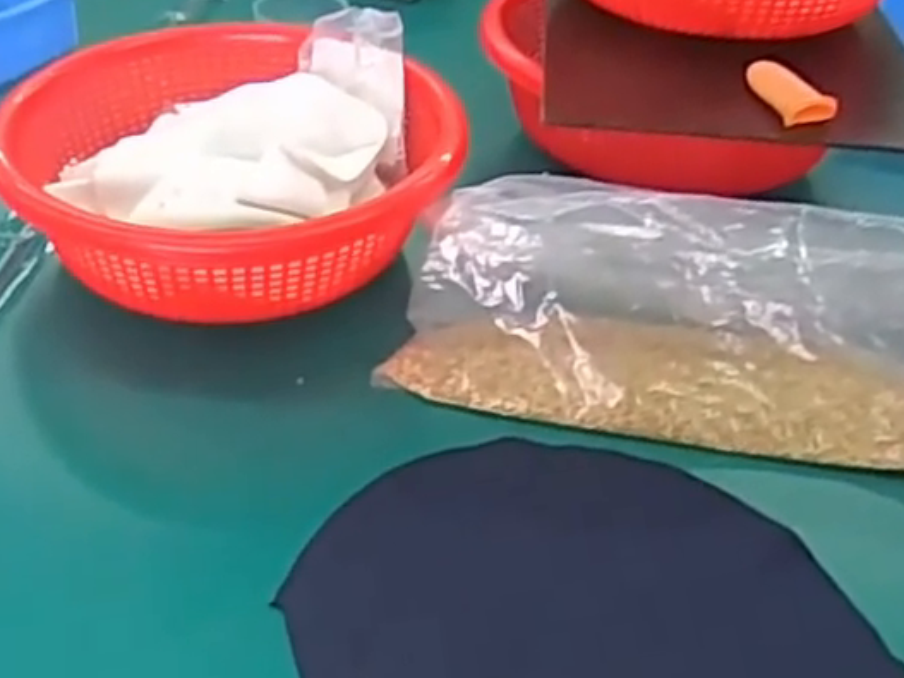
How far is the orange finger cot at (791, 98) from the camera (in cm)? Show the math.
Edges: (746, 67), (830, 120)
Actual size ≈ 5.0 cm
Size in the image = √((830 − 746)² + (120 − 67)²) = 99 px
Focal length ≈ 1110 px
Depth = focal length × actual size ÷ size in the image = 1110 × 5.0 ÷ 99 = 56.1 cm
